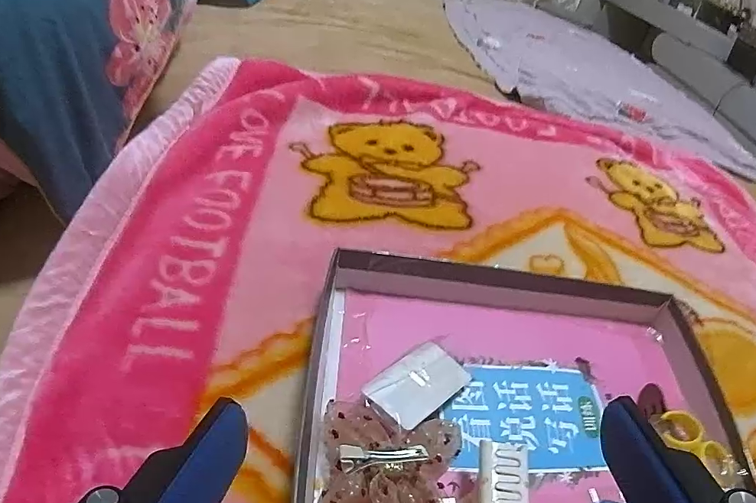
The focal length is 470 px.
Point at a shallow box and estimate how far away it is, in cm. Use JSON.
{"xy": [675, 307], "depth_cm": 38.2}
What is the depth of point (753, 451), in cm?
31.7
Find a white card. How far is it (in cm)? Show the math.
Location: (418, 386)
Edge pixels: (393, 363), (440, 410)
Apparent span = sqrt((440 - 393)^2 + (410 - 363)^2) = 66 px
Actual span ≈ 4.1 cm
Depth = focal length * actual span / apparent span = 470 * 4.1 / 66 = 29.2 cm
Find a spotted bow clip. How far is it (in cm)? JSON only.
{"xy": [392, 485], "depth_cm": 22.3}
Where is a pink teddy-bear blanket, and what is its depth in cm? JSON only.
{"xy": [170, 283], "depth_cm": 32.4}
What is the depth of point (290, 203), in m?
0.420
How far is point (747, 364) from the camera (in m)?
0.397
